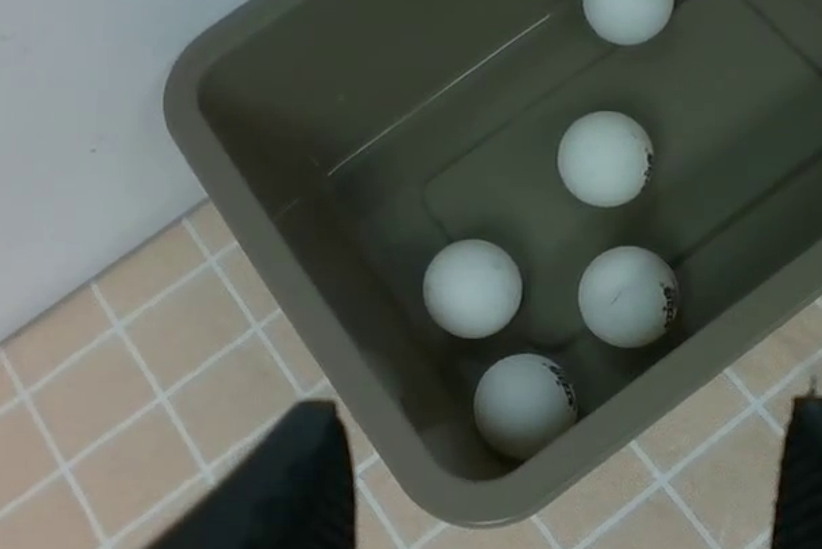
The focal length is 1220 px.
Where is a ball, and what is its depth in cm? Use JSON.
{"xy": [473, 289], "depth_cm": 47.6}
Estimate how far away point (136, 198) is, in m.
0.528
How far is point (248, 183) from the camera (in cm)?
45.4
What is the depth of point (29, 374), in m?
0.530
